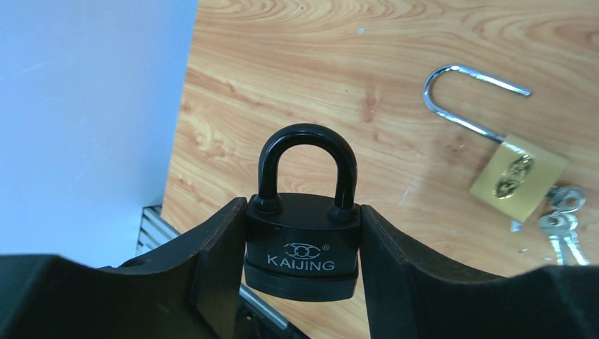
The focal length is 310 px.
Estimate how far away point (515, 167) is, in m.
0.234
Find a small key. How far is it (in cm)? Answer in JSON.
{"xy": [558, 224], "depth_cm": 23.1}
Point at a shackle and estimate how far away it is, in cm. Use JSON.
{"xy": [487, 78], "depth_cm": 25.2}
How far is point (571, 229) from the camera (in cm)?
22.7
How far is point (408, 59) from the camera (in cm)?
29.1
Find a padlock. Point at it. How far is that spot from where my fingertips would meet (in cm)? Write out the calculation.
Where the fingertips would meet: pixel (303, 210), depth ~ 14.9 cm
Padlock: pixel (304, 226), depth ~ 12.6 cm
Ahead = object depth - fingertip depth = 12.6 - 14.9 = -2.3 cm
Right of the fingertips ~ 0.1 cm
Down from the fingertips ~ 0.4 cm
Distance = sqrt(ahead**2 + right**2 + down**2) = sqrt((-2.3)**2 + 0.1**2 + 0.4**2) = 2.3 cm
